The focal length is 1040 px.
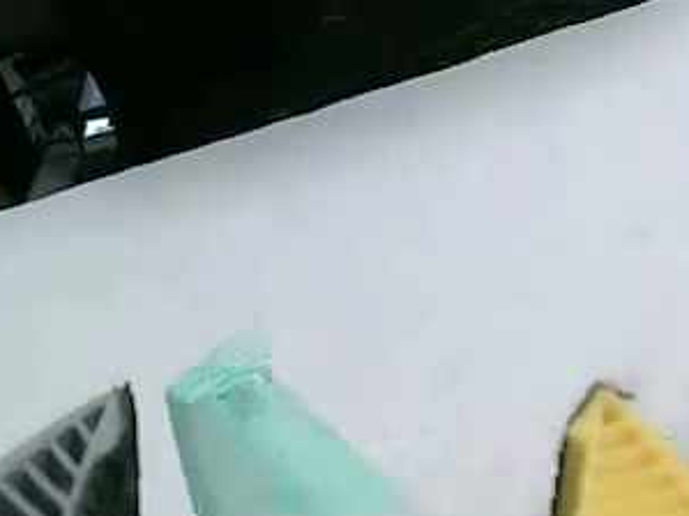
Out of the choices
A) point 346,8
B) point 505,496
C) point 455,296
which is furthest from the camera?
point 346,8

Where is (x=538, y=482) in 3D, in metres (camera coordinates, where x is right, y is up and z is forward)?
(0.063, -0.074, 0.360)

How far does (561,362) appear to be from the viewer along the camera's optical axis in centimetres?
39.7

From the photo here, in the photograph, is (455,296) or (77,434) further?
(455,296)

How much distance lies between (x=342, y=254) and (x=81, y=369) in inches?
4.93

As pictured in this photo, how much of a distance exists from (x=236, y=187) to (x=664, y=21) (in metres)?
0.236

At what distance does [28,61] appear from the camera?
1.588 m

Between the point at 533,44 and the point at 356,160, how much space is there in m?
0.123

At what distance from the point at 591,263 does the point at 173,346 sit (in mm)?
173

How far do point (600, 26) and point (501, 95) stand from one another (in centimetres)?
7.4

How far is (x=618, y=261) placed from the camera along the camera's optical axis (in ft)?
1.422

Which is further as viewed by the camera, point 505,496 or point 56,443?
point 505,496

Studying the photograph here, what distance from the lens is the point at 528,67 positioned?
1.812 feet

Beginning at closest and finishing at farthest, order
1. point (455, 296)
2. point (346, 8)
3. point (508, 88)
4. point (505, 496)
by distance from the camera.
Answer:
point (505, 496)
point (455, 296)
point (508, 88)
point (346, 8)

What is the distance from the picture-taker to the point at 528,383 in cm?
39.3

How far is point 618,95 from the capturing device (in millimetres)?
518

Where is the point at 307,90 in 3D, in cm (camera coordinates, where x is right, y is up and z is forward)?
(-2.5, 11.4, 70.9)

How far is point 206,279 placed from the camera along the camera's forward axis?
46.9cm

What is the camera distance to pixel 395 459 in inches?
14.82

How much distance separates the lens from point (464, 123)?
1.725 ft

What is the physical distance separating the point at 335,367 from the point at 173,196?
0.511 feet

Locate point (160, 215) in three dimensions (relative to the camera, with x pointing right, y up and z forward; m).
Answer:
(-0.092, 0.021, 0.514)
